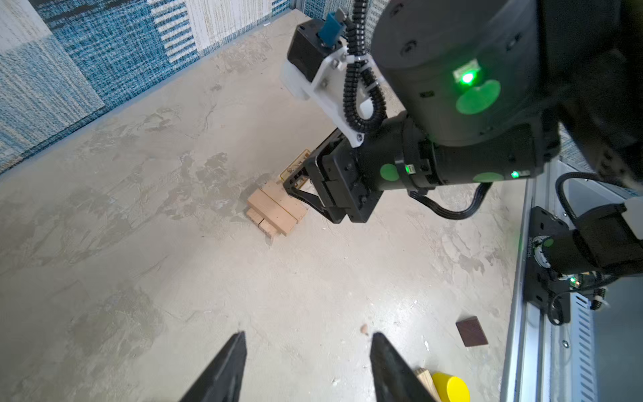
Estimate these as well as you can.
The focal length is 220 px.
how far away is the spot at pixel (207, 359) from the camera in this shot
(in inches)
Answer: about 10.3 inches
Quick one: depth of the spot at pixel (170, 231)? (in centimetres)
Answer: about 31.7 centimetres
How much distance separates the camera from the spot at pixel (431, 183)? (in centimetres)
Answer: about 16.4 centimetres
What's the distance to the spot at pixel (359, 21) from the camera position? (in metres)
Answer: about 0.149 metres
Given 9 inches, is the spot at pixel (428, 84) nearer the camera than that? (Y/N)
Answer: Y
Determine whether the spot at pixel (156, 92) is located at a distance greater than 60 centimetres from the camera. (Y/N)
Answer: N
